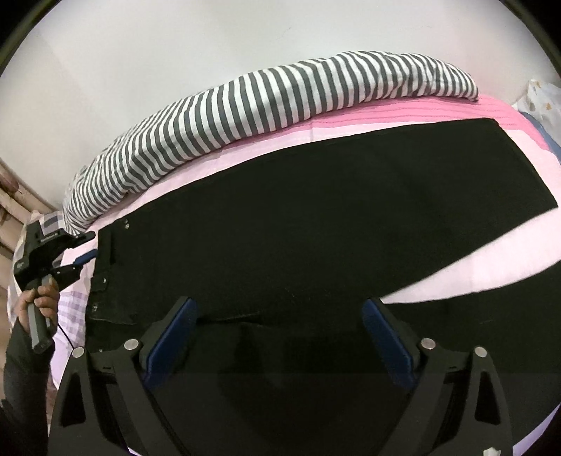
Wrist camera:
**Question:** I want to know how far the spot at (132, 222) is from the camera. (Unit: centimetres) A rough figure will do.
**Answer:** Roughly 30 centimetres.

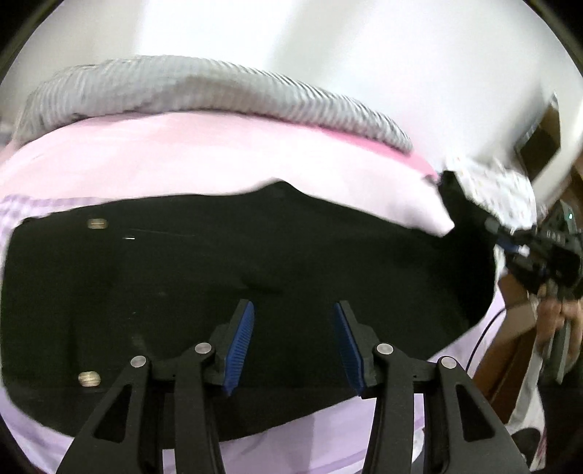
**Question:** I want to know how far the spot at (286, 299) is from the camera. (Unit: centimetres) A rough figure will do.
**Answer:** Roughly 19 centimetres.

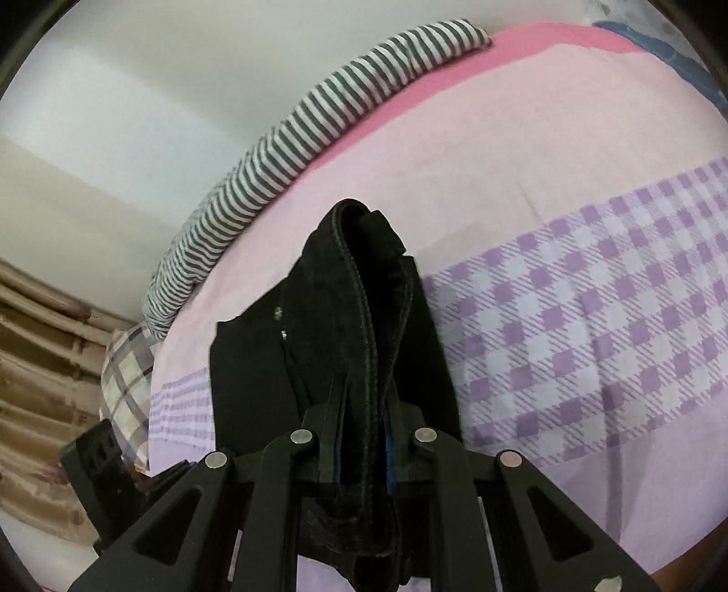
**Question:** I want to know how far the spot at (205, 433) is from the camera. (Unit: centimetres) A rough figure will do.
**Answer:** Roughly 34 centimetres.

